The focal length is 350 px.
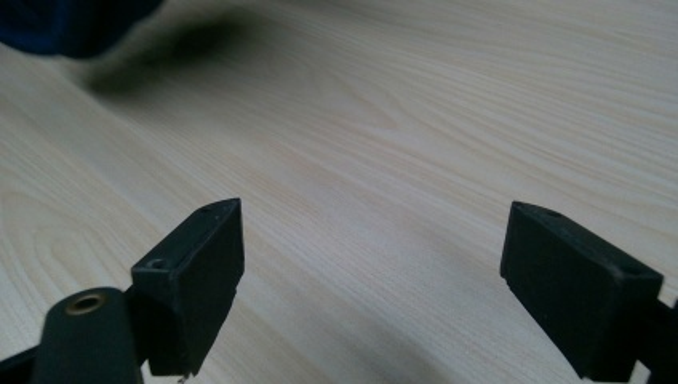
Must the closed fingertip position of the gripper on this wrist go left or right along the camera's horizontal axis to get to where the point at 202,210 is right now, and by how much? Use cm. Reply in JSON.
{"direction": "left", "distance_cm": 4.3}

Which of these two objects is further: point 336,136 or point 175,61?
point 175,61

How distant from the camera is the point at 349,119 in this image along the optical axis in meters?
0.218

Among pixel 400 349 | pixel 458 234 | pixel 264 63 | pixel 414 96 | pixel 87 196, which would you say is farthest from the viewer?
pixel 264 63

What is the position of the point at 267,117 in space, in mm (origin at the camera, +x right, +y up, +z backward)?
(-45, 47, -221)

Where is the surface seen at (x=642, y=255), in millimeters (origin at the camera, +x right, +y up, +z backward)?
(138, -29, -157)

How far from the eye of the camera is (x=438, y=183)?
186 mm

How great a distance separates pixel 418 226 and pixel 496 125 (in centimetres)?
9.0

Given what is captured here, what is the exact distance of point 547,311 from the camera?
0.260ft

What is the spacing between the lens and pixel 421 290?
152mm

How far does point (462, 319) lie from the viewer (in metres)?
0.144

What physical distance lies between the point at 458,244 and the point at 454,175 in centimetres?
4.2

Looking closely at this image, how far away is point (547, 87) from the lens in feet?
0.757

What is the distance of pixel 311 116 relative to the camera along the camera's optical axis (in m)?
0.221

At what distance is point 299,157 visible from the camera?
0.201 metres

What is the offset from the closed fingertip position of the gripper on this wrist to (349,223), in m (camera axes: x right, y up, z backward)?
(-0.003, -0.009, -0.061)

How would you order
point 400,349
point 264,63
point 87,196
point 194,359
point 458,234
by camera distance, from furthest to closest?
point 264,63
point 87,196
point 458,234
point 400,349
point 194,359

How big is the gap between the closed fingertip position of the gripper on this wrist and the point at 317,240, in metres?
0.061

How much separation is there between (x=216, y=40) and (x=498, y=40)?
8.69 inches

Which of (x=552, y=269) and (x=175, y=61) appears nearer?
(x=552, y=269)

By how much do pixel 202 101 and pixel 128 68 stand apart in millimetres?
78

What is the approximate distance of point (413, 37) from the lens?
10.72 inches

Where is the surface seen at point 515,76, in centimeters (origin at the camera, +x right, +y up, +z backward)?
(12.3, 8.0, -23.9)

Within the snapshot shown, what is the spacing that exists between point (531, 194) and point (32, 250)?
0.827 ft

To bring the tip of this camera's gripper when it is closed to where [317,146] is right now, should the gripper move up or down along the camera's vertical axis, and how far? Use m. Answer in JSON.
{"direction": "up", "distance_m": 0.033}

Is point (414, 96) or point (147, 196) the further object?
point (414, 96)

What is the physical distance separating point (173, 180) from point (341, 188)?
0.094 m
